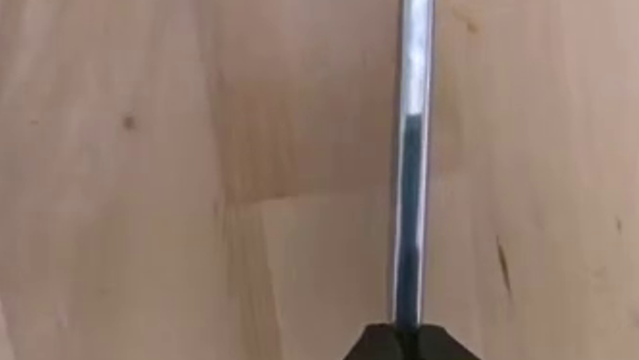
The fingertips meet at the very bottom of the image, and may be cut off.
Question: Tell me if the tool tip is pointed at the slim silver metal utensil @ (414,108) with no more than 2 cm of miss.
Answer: no

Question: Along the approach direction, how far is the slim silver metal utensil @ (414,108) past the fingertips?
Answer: 9 mm along the approach axis.

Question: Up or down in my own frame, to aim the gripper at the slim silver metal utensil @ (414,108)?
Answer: It's up.

